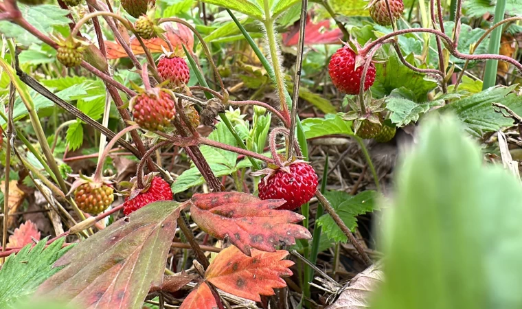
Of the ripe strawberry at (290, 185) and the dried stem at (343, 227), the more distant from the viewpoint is the dried stem.
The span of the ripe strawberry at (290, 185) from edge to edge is 0.5 inches.
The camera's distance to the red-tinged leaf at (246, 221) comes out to 5.6 inches.
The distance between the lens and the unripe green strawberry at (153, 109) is 5.3 inches.
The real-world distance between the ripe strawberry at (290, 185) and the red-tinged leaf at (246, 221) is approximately 0.6 inches.
